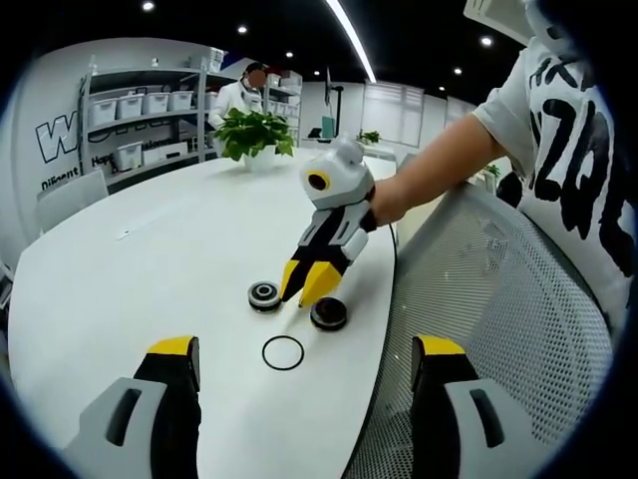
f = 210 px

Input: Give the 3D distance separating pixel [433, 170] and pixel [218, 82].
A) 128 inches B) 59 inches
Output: A
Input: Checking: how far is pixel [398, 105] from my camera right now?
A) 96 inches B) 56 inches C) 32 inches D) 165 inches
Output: D
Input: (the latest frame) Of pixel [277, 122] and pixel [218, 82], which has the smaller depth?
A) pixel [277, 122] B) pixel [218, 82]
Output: A
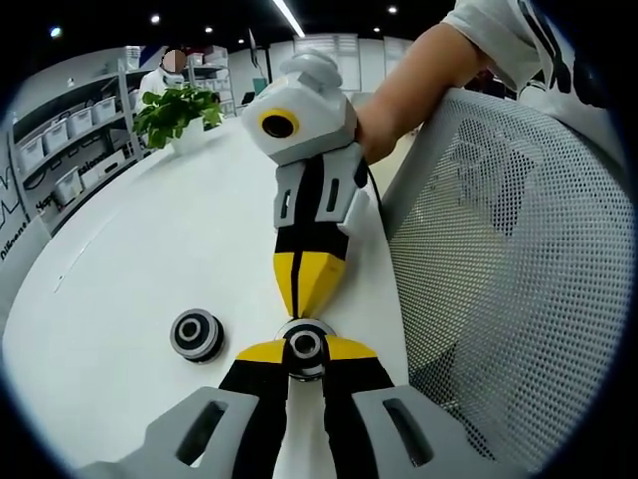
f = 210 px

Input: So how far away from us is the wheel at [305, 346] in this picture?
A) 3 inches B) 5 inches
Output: B
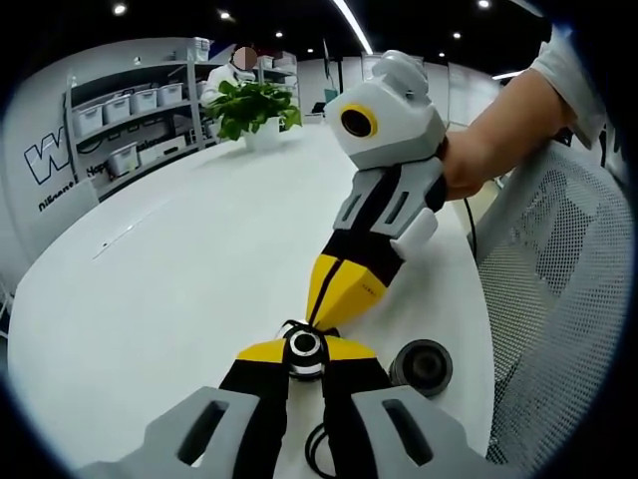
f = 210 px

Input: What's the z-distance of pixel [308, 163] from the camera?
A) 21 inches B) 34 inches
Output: A
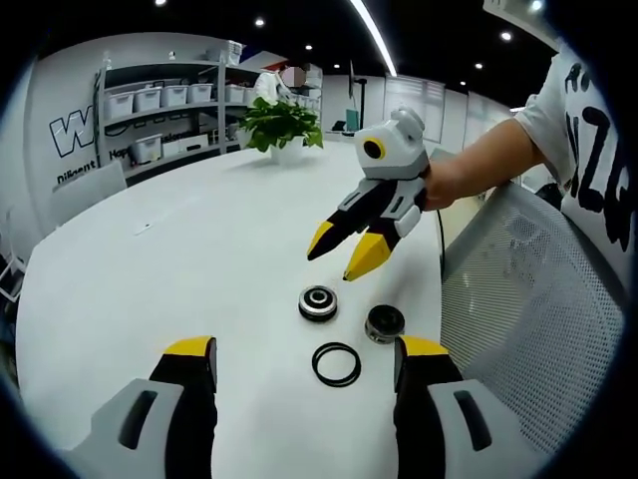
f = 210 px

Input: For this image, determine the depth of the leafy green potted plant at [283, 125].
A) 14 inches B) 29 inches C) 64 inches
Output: B
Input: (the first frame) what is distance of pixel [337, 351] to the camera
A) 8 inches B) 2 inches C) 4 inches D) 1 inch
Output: A
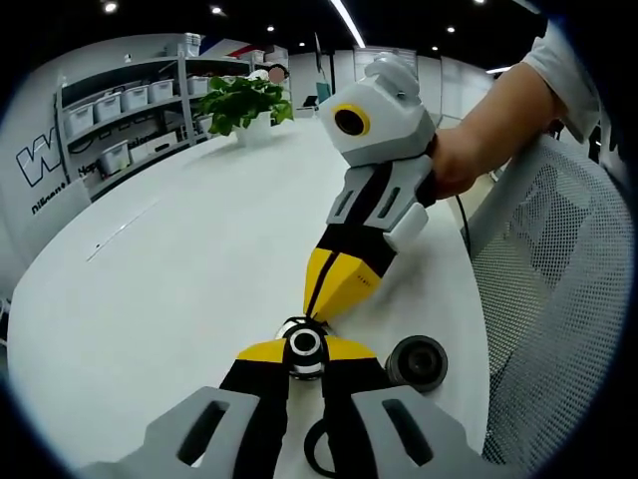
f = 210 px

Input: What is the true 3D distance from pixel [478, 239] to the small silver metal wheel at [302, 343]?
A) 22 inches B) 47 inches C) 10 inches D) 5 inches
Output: C
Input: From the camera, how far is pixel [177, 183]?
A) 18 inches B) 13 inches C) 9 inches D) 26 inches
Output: A
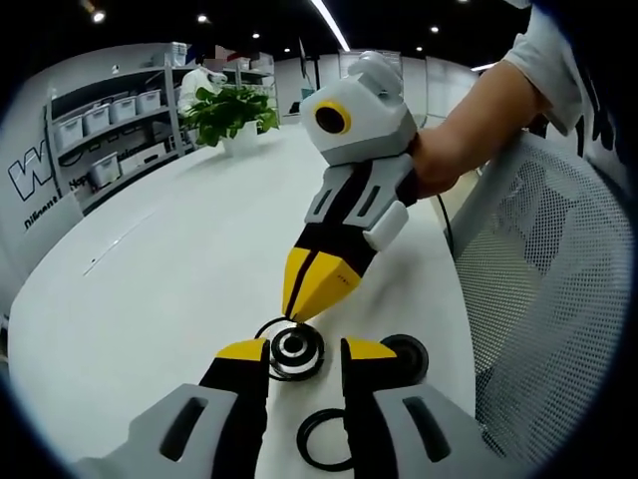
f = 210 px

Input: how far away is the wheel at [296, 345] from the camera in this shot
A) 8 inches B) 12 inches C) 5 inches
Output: C
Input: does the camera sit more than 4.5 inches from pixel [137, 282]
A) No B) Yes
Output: B
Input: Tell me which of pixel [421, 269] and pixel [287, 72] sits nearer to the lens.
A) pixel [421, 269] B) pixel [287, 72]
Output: A
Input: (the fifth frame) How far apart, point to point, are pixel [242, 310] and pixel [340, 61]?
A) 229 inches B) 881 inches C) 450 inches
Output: A
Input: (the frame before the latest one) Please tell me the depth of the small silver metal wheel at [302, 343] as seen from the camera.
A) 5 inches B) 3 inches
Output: A
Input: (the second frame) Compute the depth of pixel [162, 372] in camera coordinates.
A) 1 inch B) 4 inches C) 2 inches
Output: B
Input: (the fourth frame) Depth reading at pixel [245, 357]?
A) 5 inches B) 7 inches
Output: B
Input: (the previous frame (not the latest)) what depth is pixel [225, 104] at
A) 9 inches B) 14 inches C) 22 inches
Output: C
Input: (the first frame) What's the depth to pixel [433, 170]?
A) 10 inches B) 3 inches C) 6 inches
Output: A
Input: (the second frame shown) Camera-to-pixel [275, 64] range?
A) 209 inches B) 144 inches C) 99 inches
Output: B
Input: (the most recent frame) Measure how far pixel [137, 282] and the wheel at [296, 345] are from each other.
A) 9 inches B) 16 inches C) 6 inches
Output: A
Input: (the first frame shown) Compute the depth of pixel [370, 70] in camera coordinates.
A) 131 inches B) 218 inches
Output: A
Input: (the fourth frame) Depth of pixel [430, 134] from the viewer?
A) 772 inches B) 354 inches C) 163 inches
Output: C
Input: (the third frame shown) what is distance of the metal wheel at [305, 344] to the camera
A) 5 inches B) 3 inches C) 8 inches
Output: A
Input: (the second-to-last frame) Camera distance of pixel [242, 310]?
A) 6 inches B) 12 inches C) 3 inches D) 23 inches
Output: A
